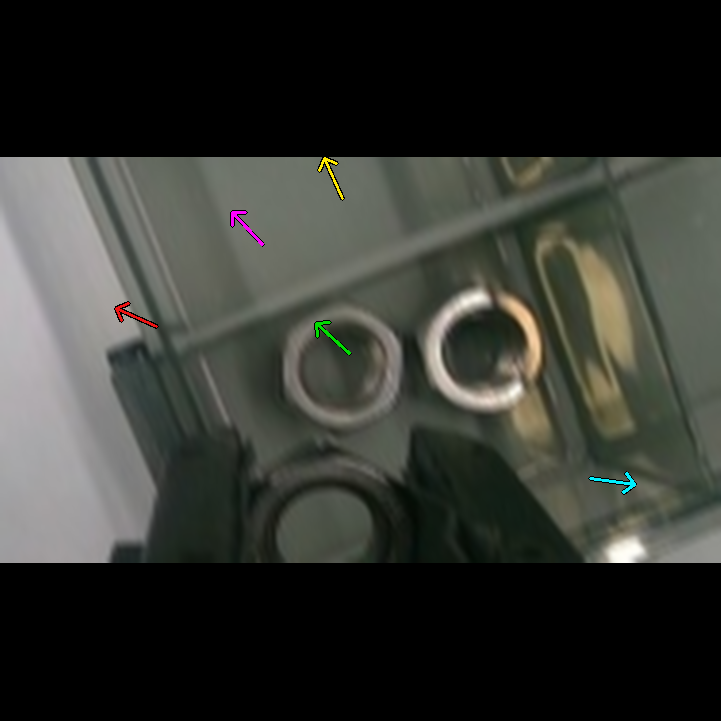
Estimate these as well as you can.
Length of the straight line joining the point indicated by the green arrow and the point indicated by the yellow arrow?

approximately 3.2 cm

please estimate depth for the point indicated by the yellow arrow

approximately 15.2 cm

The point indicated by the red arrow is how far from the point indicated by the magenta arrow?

approximately 2.7 cm

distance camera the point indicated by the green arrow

approximately 14.1 cm

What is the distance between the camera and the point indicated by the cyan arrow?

approximately 14.0 cm

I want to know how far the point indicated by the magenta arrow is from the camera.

approximately 14.9 cm

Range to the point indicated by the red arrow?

approximately 14.7 cm

